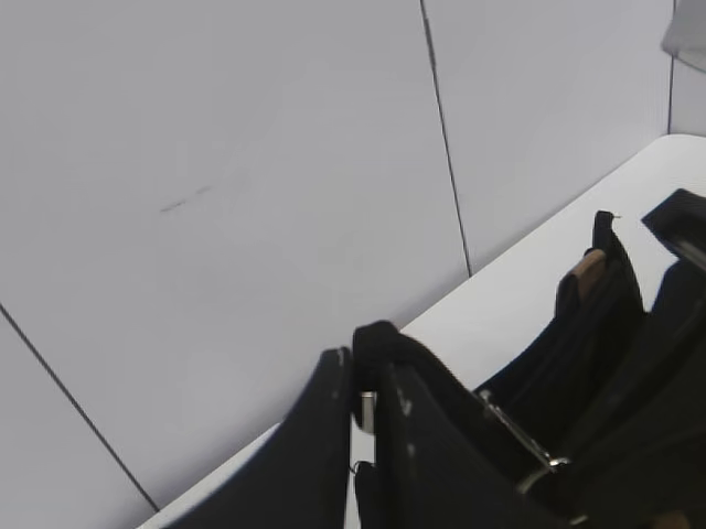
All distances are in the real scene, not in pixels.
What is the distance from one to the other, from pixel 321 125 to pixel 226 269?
14.4 cm

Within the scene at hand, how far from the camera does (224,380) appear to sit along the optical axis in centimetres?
47.5

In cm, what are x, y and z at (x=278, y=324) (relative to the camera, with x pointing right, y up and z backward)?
(-6.8, -7.1, -49.1)

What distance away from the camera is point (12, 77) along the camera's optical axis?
0.322 meters

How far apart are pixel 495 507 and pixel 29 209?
1.196 feet

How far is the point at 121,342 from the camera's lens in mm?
410

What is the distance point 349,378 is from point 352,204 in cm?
40.4

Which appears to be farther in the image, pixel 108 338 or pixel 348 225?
pixel 348 225

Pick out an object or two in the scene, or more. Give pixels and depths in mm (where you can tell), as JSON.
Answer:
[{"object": "zipper", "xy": [520, 435]}, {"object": "pale panelled wall", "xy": [221, 164], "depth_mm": 414}]

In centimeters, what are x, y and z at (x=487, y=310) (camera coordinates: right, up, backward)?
(13.9, -6.6, -56.3)

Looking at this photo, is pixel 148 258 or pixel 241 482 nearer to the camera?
pixel 241 482

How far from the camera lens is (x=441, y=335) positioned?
21.68 inches

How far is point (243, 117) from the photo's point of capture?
412mm

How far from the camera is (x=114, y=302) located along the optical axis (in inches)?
15.66

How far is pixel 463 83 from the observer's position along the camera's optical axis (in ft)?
1.749

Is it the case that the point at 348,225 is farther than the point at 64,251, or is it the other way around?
the point at 348,225

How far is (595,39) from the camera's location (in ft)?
2.063

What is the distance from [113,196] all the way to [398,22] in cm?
27.4
